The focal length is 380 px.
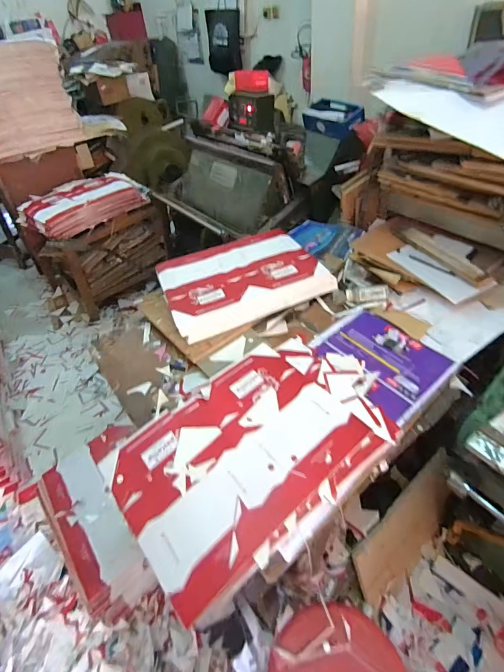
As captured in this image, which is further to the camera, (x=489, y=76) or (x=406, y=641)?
(x=406, y=641)

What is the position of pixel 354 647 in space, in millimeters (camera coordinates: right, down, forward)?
(225, 676, 941)

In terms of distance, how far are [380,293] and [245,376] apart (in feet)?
1.784

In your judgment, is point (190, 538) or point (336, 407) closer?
point (190, 538)

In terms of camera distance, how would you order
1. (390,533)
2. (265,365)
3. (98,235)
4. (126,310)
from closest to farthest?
1. (265,365)
2. (390,533)
3. (98,235)
4. (126,310)

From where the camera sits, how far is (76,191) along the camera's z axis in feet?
7.273

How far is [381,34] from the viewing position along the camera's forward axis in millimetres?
2058

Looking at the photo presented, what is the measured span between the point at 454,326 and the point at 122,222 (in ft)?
6.266

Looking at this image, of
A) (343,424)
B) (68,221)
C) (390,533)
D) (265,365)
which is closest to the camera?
(343,424)

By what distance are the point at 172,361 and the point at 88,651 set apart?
3.215ft

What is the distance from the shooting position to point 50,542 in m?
1.602

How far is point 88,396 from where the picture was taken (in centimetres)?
210.5

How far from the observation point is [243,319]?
1218 millimetres

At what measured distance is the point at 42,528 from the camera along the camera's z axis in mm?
1635

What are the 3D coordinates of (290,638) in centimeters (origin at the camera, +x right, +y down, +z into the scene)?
(8.5, 67.3, 96.0)

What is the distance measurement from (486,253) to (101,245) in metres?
2.014

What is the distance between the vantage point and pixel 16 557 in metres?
1.578

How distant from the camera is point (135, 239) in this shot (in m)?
2.405

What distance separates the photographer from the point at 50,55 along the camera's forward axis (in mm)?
1954

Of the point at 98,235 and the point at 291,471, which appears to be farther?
the point at 98,235

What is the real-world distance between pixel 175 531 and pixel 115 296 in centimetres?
201.8

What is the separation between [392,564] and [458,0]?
2.538 m

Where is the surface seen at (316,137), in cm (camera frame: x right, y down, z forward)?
(28.2, -88.0, 154.5)
